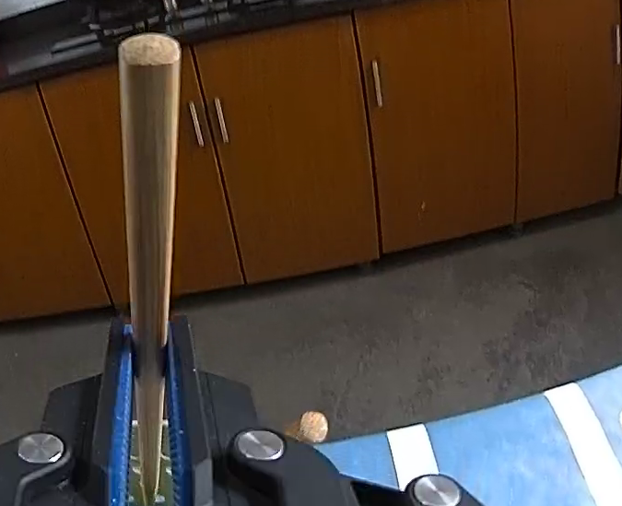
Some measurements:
camera depth of the spot at <106, 223> ... 1.4 m.
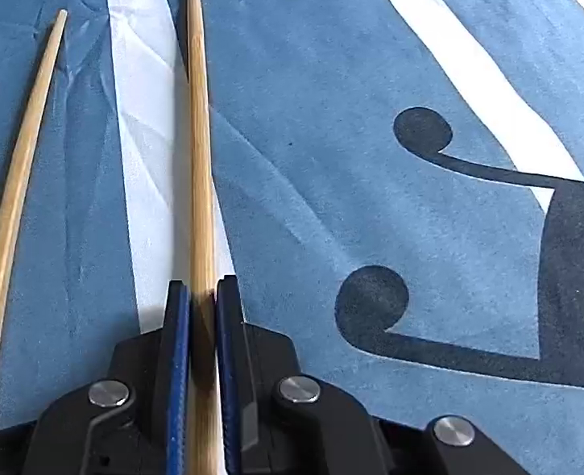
camera depth of the spot at <390, 92> ... 0.2 m.
